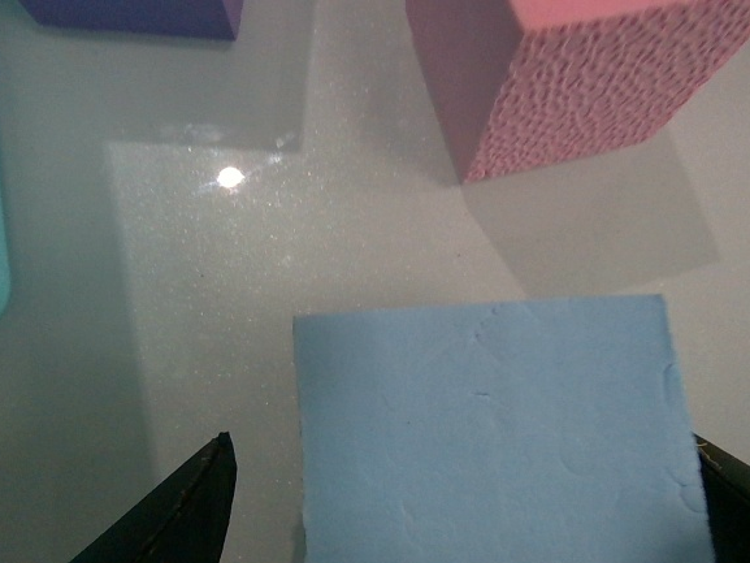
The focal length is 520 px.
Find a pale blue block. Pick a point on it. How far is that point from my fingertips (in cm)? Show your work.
Where the fingertips would meet: at (430, 429), depth ≈ 10.2 cm
Pale blue block: at (497, 454), depth ≈ 7.3 cm
Ahead = object depth − fingertip depth = 7.3 − 10.2 = -2.9 cm
Right of the fingertips ≈ 0.7 cm
Down from the fingertips ≈ -0.2 cm
Distance = √(ahead² + right² + down²) = √((-2.9)² + 0.7² + (-0.2)²) = 3.0 cm
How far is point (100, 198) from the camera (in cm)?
14.4
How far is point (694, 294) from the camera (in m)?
0.146
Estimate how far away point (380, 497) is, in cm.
7.1
